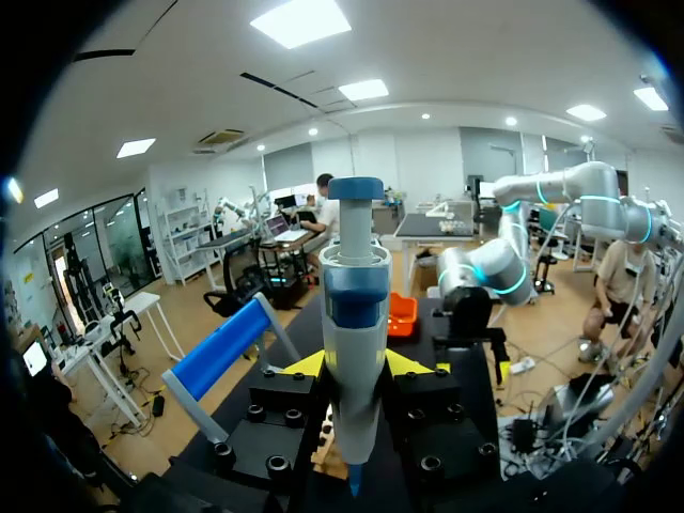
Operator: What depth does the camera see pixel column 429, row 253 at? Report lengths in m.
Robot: approx. 2.787 m
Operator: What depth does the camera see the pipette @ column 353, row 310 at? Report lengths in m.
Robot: approx. 0.071 m
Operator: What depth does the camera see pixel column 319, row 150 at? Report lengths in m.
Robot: approx. 5.339 m
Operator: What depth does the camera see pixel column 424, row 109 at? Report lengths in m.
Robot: approx. 3.185 m
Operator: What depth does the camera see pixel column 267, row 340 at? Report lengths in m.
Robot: approx. 1.890 m
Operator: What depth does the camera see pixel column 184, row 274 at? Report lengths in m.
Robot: approx. 3.629 m
